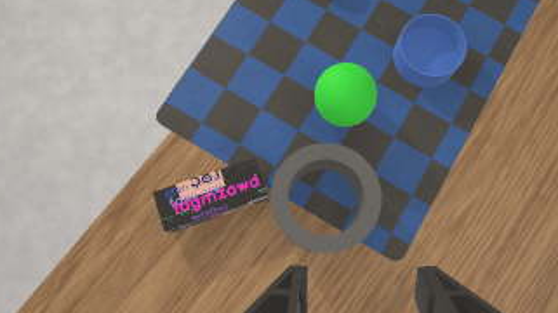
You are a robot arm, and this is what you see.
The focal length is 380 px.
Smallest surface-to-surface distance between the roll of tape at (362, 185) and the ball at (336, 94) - 2.6 centimeters
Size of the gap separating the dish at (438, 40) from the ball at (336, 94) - 4.8 centimeters
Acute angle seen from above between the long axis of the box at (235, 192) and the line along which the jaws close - 20 degrees
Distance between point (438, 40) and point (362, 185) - 21.4 centimeters
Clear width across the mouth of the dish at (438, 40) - 7.3 centimeters
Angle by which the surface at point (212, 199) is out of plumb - 90 degrees
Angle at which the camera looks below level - 75 degrees
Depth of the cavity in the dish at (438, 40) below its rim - 2.3 centimeters
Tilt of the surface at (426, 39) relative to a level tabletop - 0 degrees
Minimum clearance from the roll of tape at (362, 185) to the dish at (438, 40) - 12.2 centimeters
